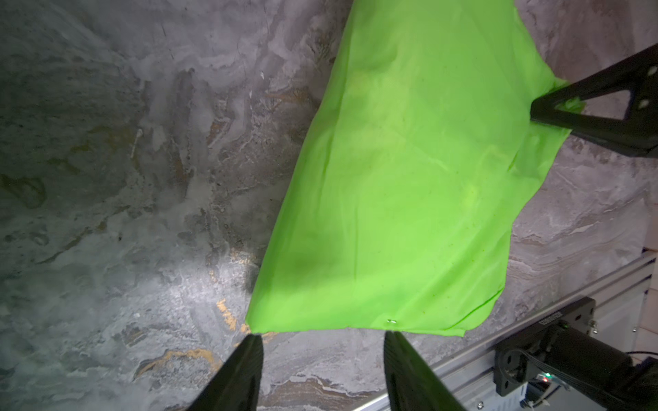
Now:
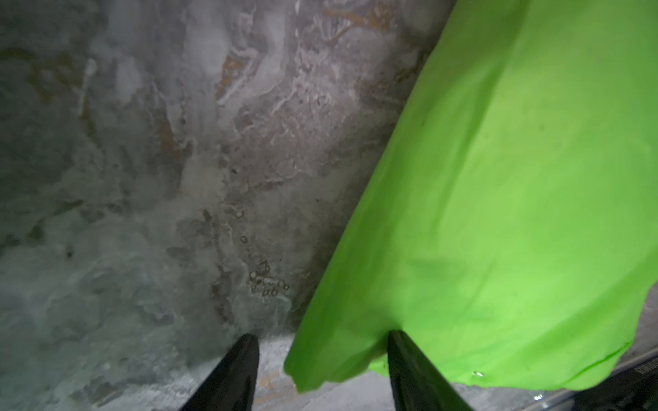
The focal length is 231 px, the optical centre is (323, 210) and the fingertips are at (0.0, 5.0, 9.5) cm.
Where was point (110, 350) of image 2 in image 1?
[140, 303]
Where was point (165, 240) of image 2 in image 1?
[177, 227]
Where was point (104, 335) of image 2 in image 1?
[137, 292]
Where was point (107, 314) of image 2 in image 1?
[140, 277]
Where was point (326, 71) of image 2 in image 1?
[270, 125]
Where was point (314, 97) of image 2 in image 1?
[263, 140]
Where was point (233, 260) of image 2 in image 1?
[219, 239]
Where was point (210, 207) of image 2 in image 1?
[205, 206]
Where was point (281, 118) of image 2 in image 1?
[245, 153]
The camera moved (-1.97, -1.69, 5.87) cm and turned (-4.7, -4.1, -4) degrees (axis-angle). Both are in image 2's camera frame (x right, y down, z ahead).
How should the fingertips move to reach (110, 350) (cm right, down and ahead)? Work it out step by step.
In image 1: (140, 303)
Lens distortion: small
Without the rotation = (140, 303) rotated by (4.7, 4.1, 4) degrees = (165, 266)
Shift in y = 266 − 350 = -84 px
Pixels from centre = 266 − 210 = 56 px
Depth = (focal length × move down − pixels from centre × move ahead) / shift = (231 × (-1.69) − 56 × 5.87) / (-84) = (-390.39 − 328.72) / (-84) = -719.11 / (-84) = 8.6 cm
Right of the camera ≈ -7.9 cm
Down from the camera ≈ 4.9 cm
From the fingertips = (right, down, depth) − fingertips = (-7.9, 4.9, 8.6) − (0.0, 5.0, 9.5) = (-7.9, -0.1, -0.9) cm
If I closed now, would that point be between the fingertips? no
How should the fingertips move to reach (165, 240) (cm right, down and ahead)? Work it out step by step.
In image 1: (177, 227)
Lens distortion: small
Without the rotation = (177, 227) rotated by (4.7, 4.1, 4) degrees = (199, 198)
Shift in y = 198 − 240 = -42 px
Pixels from centre = 198 − 210 = -12 px
Depth = (focal length × move down − pixels from centre × move ahead) / shift = (231 × (-1.69) − (-12) × 5.87) / (-42) = (-390.39 − (-70.44)) / (-42) = -319.95 / (-42) = 7.6 cm
Right of the camera = (x − centre x) × depth / focal length = (165 − 323) × 7.6 / 231 = -5.2 cm
Down from the camera = (y − centre y) × depth / focal length = (240 − 210) × 7.6 / 231 = 1.0 cm
From the fingertips = (right, down, depth) − fingertips = (-5.2, 1.0, 7.6) − (0.0, 5.0, 9.5) = (-5.2, -4.0, -1.9) cm
If I closed now, would that point be between the fingertips? no
